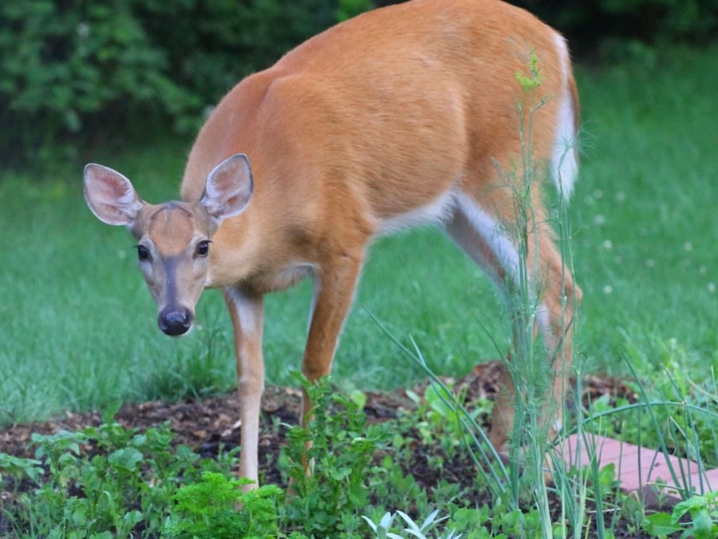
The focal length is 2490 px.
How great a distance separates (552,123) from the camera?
1100 cm

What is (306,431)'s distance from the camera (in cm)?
799

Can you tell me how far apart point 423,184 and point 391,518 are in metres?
3.36

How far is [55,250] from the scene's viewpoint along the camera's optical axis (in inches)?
734

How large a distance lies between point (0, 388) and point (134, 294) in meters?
4.84

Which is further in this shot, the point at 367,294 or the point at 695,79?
the point at 695,79

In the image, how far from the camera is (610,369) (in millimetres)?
11762

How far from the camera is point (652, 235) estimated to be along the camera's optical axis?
17.7m

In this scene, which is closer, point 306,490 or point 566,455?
point 306,490

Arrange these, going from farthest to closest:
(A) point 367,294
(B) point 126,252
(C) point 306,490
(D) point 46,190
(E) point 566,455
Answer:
1. (D) point 46,190
2. (B) point 126,252
3. (A) point 367,294
4. (E) point 566,455
5. (C) point 306,490

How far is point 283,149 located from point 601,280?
606 cm

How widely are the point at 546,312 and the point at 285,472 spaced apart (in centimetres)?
181

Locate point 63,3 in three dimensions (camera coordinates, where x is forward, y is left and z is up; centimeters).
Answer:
(2326, 276, 248)

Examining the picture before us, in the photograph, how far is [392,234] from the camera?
10813 mm

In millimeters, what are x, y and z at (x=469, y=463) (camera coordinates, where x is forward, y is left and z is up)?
(9876, -437, -769)

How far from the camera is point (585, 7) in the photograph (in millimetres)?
27914

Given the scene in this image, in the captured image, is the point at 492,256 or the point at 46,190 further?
the point at 46,190

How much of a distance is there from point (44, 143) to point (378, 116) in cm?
1378

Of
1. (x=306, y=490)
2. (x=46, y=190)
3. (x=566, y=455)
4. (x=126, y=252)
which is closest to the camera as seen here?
(x=306, y=490)

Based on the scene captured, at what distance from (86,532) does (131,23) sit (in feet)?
50.3

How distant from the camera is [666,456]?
7175 mm

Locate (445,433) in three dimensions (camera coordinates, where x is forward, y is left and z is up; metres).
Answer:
(10.31, -0.36, -0.68)

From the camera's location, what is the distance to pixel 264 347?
12866mm
